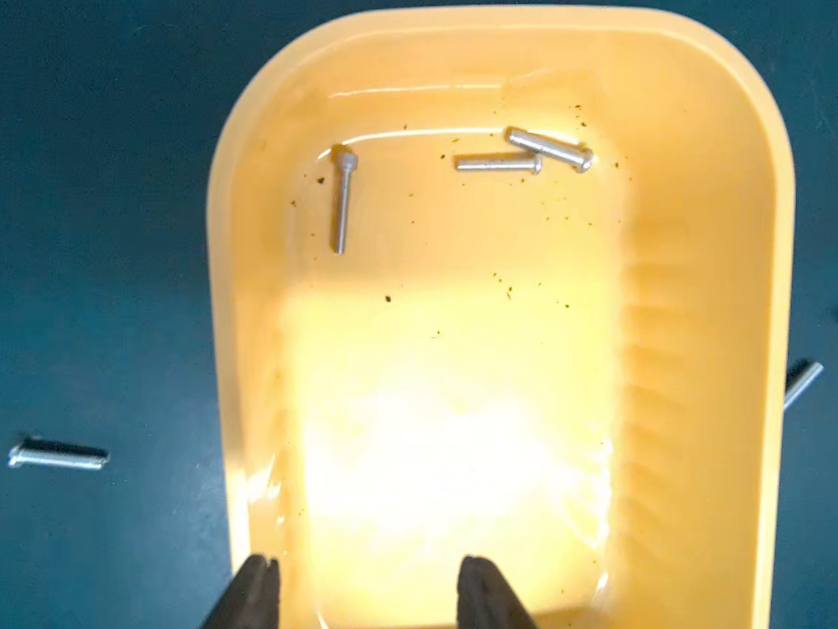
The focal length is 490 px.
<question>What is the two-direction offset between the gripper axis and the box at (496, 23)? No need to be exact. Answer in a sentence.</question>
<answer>It's 3 cm to the right and 9 cm up in the gripper's frame.</answer>
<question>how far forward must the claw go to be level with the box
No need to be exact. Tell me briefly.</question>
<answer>Roughly 8 cm.</answer>
